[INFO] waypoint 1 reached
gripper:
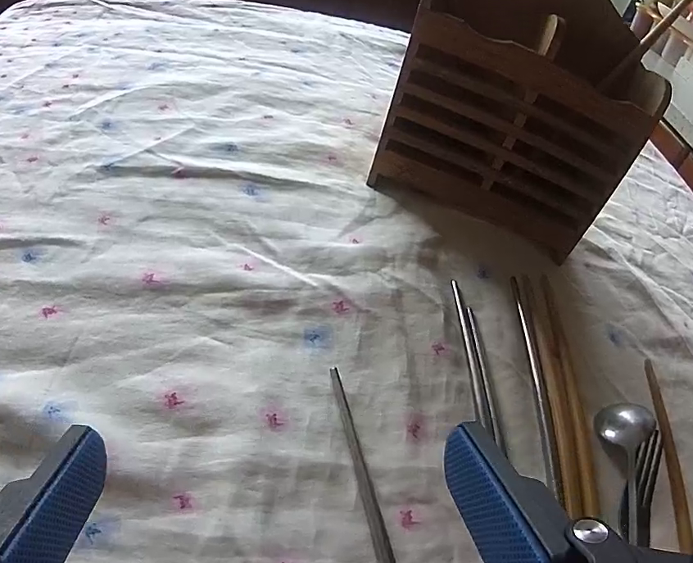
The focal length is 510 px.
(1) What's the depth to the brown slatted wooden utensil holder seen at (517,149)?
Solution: Approximately 10.7 in.
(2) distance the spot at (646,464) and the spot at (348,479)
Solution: Approximately 6.1 in.
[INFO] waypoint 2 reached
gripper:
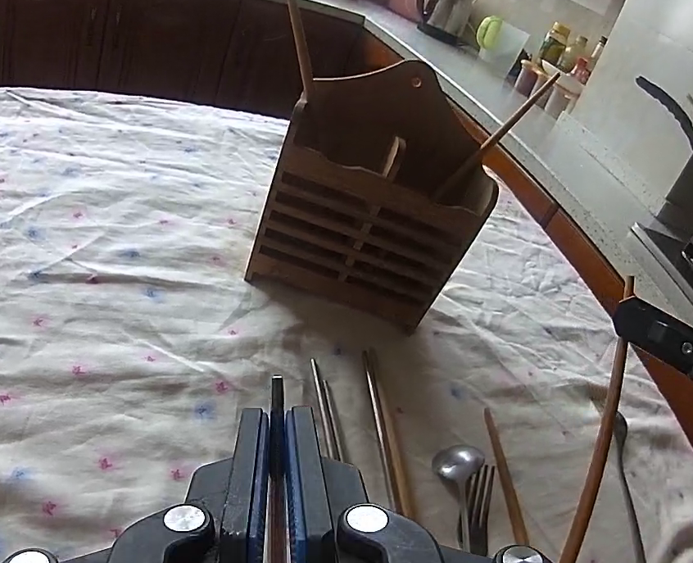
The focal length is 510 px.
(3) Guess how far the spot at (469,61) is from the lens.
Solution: Approximately 52.7 in.
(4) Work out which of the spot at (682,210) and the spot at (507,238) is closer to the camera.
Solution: The spot at (507,238).
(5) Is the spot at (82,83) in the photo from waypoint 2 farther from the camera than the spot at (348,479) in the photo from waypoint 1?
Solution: Yep.
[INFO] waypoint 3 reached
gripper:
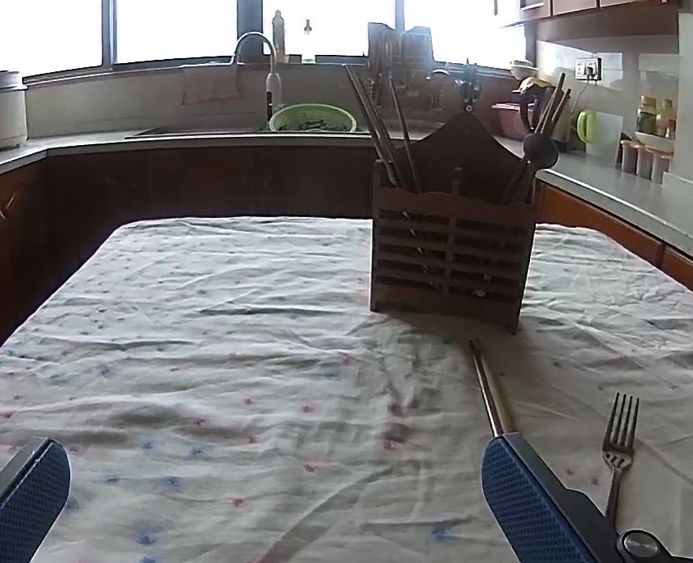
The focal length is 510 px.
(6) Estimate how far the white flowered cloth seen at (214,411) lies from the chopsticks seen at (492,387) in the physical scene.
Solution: Approximately 7.7 in.
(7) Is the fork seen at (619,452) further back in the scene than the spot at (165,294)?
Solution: Nope.
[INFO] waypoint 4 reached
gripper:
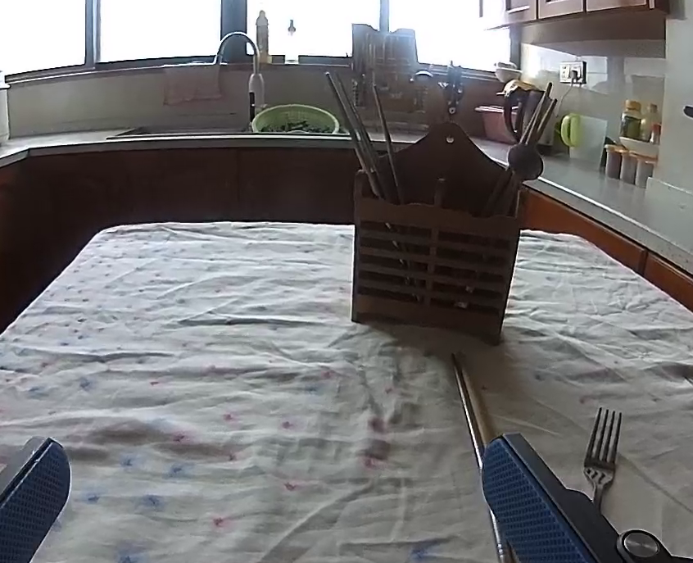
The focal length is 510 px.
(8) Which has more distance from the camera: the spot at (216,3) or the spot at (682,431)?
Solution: The spot at (216,3).
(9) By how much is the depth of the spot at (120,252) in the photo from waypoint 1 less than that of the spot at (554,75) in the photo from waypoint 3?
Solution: 69.5 in.
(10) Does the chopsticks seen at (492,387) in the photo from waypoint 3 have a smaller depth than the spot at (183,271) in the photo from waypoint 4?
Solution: Yep.
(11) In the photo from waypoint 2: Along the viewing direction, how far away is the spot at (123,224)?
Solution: Approximately 14.4 in.
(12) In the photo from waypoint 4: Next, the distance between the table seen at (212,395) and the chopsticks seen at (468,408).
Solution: Approximately 7.1 in.
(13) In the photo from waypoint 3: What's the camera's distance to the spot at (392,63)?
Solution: Approximately 70.8 in.
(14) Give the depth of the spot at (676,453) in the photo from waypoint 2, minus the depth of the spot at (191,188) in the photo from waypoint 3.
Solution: -43.2 in.
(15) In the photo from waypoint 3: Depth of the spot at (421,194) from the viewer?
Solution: Approximately 16.9 in.
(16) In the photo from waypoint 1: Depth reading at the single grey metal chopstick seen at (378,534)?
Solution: Approximately 6.5 in.
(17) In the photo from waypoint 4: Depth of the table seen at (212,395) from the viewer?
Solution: Approximately 13.3 in.
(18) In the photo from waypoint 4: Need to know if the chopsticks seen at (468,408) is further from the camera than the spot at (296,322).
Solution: Nope.
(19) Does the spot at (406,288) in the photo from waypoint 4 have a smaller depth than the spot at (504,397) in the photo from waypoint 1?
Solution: Nope.
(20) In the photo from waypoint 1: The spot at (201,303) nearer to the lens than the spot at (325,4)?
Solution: Yep.
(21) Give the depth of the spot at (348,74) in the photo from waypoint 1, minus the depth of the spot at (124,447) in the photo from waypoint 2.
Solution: 6.8 in.
